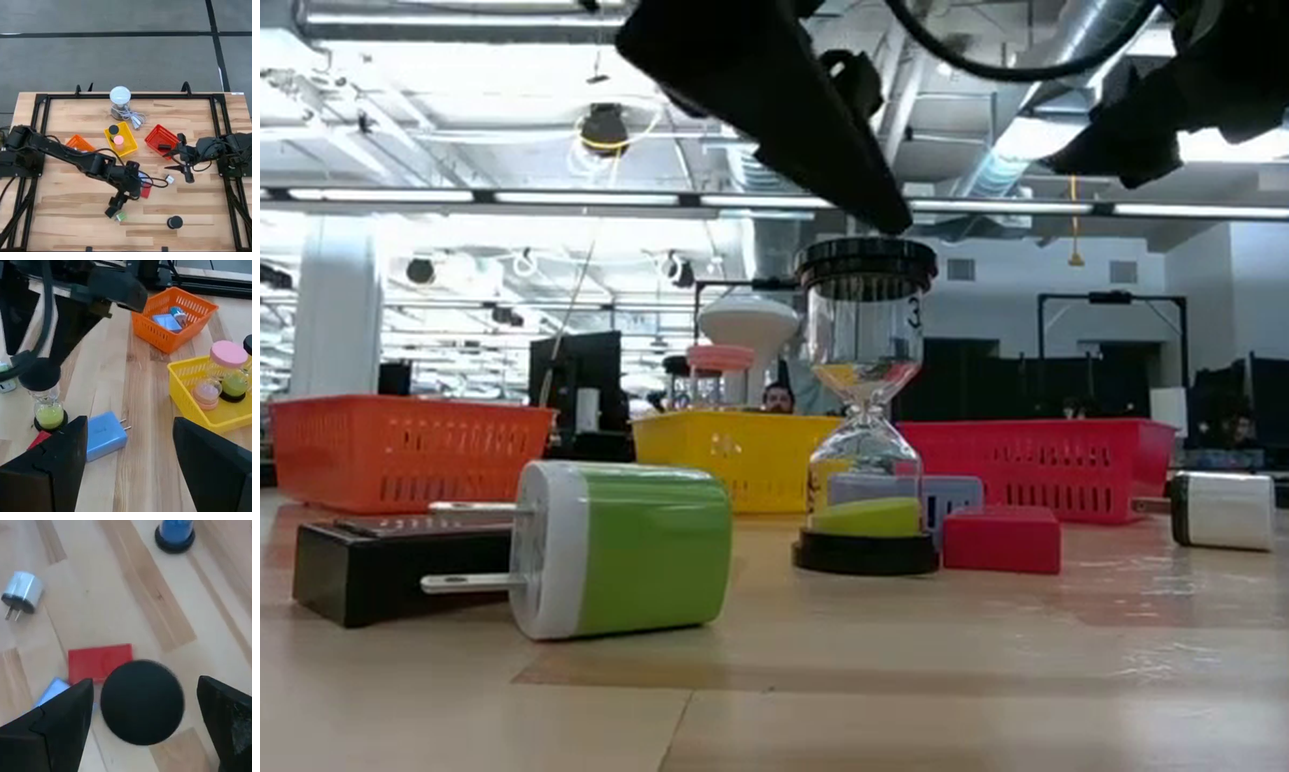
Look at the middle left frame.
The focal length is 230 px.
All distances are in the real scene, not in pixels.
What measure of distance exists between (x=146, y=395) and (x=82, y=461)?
0.911 feet

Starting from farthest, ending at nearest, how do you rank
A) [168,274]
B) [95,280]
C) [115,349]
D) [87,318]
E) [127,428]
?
[168,274]
[115,349]
[127,428]
[87,318]
[95,280]

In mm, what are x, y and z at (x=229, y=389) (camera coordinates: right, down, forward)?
(160, 5, 362)

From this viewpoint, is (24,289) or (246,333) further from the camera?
(246,333)

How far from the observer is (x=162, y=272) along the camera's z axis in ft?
2.062

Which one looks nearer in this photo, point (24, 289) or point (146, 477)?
point (24, 289)

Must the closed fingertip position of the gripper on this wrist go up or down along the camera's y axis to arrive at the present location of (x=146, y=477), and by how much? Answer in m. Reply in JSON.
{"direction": "down", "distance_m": 0.092}

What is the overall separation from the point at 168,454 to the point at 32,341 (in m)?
0.318

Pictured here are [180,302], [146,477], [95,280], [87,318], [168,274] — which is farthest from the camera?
[168,274]

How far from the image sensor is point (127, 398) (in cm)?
35.6

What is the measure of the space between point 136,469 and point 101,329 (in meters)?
0.297

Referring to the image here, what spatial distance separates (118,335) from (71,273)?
0.274 meters

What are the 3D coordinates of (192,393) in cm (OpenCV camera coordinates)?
(10.2, 1.1, 36.2)

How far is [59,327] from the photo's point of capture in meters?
0.196

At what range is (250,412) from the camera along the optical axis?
0.360m

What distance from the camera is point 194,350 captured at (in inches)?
17.96

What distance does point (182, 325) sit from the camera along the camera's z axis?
0.481 metres

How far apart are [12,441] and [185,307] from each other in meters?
0.430

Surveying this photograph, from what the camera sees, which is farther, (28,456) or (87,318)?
(87,318)

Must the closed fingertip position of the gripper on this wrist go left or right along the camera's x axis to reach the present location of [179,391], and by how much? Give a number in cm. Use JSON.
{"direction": "right", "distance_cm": 7.1}

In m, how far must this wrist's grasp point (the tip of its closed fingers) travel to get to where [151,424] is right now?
0.224

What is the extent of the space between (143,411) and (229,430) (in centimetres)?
12.0

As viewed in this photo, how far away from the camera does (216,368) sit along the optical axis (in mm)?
311

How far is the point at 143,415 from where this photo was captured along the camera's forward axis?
337 millimetres

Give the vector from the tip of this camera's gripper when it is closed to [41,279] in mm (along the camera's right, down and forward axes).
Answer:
(-78, -114, 87)

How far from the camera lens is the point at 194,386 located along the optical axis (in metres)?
0.367

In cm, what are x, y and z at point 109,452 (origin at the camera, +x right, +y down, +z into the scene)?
(-2.1, 8.4, 28.6)
